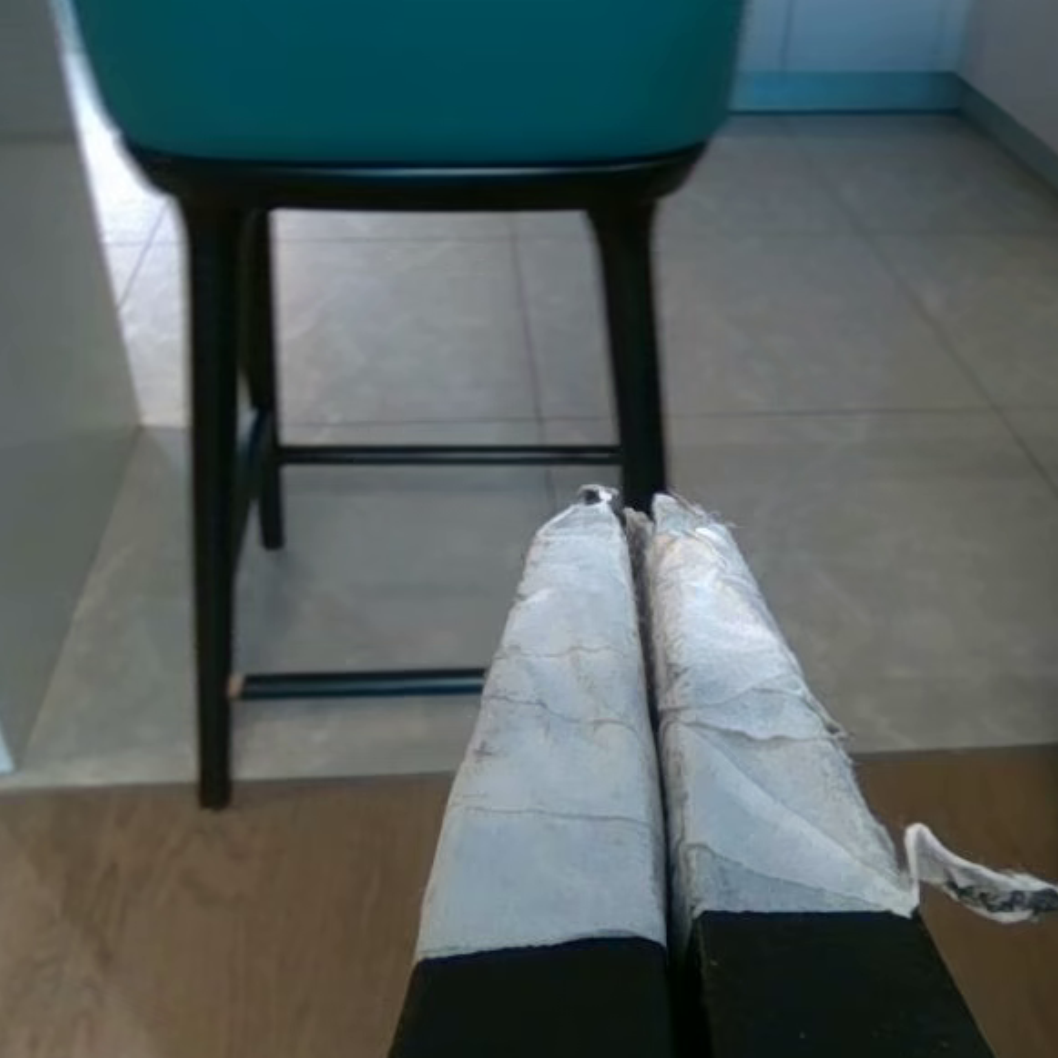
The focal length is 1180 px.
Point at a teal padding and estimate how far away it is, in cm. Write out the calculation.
Position in the image: (297, 46)
Edge pixels: (86, 47), (736, 47)
Apparent size = 736 - 86 = 650 px
True size: about 37.0 cm
Distance from the camera = focal length * true size / apparent size = 1180 * 37.0 / 650 = 67.2 cm
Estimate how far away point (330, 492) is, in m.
1.442
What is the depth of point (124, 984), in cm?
90.9
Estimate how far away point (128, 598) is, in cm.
127.2
